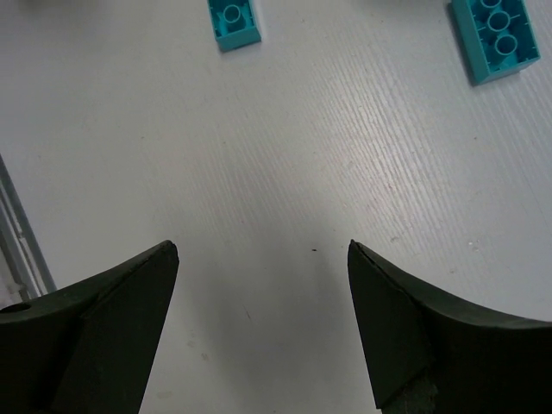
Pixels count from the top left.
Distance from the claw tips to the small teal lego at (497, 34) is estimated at 21.5 centimetres.
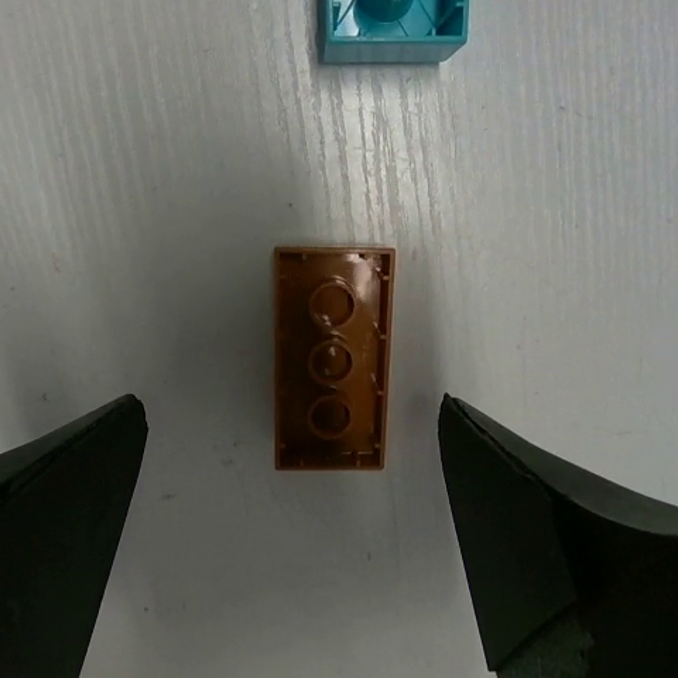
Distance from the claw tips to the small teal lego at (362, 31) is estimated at 9.4 centimetres.
